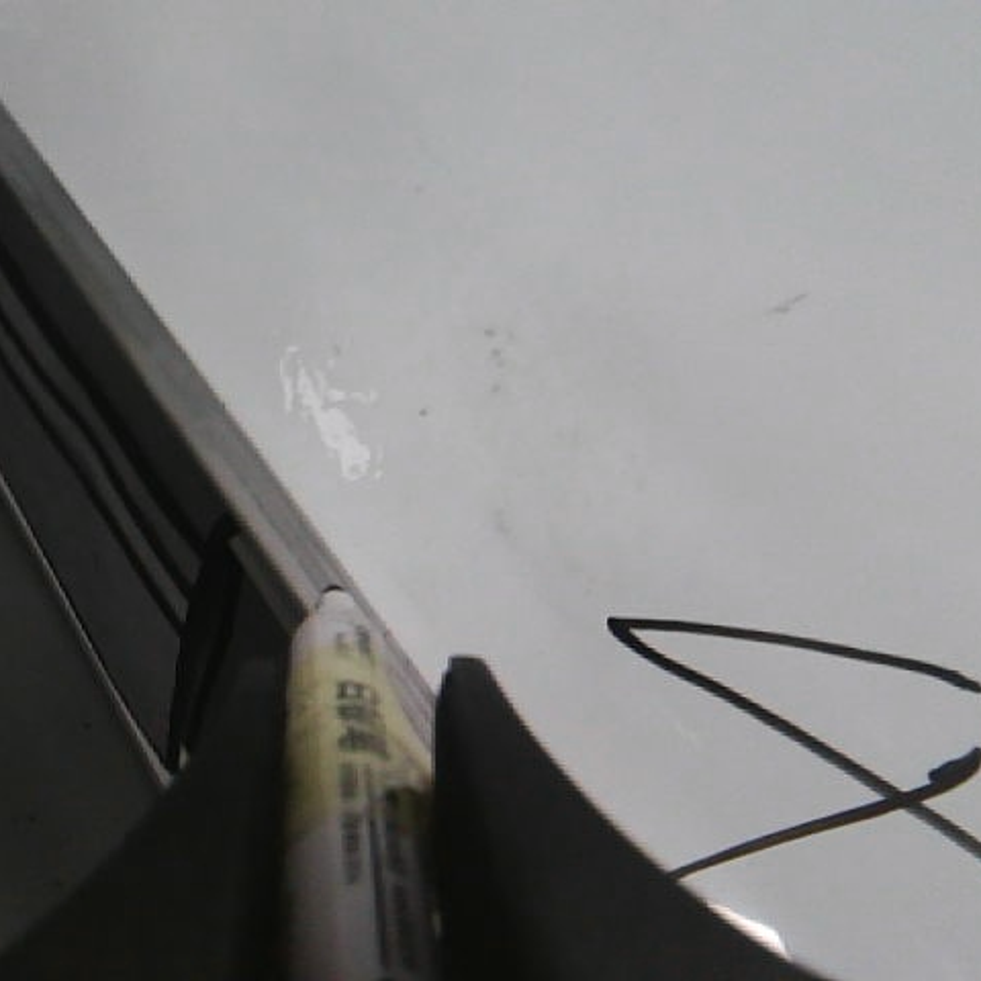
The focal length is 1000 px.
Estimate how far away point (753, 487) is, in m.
0.276
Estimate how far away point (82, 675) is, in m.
1.197
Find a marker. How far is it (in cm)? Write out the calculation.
Position in the image: (356, 757)
Opposite edges: (289, 788), (427, 784)
Span in the image = √((427 − 289)² + (788 − 784)²) = 138 px
Physical span ≈ 1.3 cm
Depth = focal length × physical span ÷ span in the image = 1000 × 1.3 ÷ 138 = 9.4 cm
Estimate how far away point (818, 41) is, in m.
0.297
